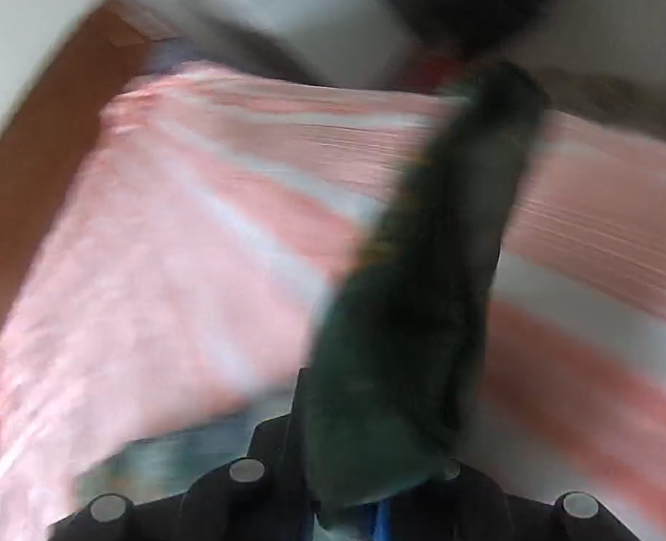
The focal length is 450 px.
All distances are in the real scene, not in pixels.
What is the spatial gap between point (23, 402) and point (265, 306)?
1.196 meters

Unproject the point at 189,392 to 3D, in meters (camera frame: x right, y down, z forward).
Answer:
(-0.149, 0.127, 0.442)

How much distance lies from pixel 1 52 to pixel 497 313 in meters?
1.988

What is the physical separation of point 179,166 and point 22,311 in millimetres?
930

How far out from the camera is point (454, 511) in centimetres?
6.3

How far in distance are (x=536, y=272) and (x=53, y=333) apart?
1.393 metres

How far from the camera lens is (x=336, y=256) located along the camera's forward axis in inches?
14.28

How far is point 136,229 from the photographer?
1004mm

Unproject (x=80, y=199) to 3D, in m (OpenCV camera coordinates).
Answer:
(-0.872, -0.245, 1.379)

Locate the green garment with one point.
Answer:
(428, 290)

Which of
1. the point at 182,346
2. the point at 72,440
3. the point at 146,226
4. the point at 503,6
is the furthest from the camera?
the point at 503,6

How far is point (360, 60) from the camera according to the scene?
1.516m

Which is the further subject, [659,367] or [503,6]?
[503,6]

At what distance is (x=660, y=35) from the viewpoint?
0.837 m

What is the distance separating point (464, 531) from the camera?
57 millimetres

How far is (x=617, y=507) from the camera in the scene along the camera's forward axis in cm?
13.9

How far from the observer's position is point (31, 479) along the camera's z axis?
772 millimetres

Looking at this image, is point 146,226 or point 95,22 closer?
point 146,226
